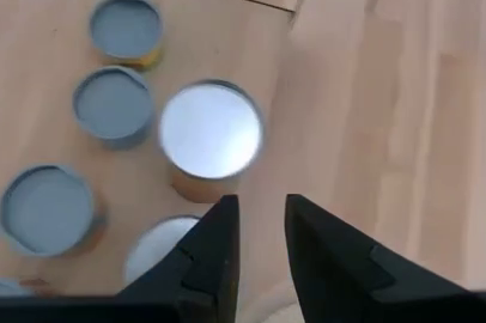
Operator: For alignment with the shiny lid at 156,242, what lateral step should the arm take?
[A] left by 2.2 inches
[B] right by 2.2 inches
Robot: A
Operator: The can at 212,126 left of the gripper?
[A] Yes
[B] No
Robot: A
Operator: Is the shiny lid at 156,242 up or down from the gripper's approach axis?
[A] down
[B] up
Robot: A
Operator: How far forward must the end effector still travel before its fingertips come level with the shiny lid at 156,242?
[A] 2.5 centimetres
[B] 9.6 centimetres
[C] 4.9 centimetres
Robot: B
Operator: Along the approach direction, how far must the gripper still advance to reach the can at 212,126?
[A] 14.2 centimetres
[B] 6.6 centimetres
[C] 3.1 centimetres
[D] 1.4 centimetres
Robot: A
